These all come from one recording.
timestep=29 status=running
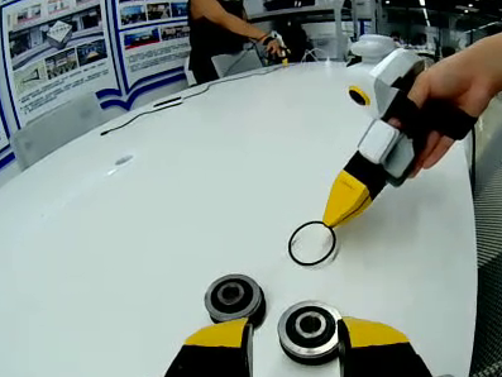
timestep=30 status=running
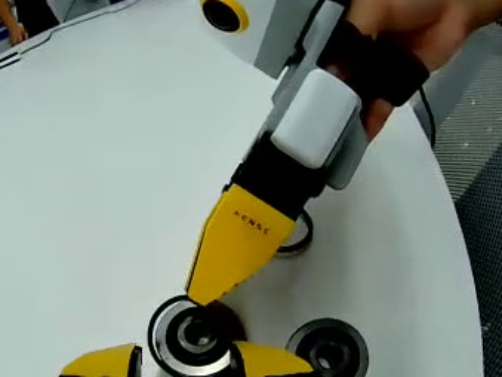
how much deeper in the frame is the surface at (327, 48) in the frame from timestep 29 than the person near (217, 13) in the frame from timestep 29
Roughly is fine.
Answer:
My estimate is 40 in.
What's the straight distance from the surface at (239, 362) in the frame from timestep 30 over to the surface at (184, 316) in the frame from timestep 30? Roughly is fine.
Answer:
About 2 in, straight-line.
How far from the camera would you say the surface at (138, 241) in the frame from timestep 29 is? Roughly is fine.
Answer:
Depth: 11 in.
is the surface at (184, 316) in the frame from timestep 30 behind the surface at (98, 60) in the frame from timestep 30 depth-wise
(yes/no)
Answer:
no
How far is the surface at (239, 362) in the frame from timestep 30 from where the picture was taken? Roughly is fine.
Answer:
Depth: 4 in.
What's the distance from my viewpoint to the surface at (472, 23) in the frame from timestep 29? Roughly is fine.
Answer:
It's roughly 132 in from the lens.
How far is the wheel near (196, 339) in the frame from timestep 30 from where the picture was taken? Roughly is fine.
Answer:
Looks like 5 in.
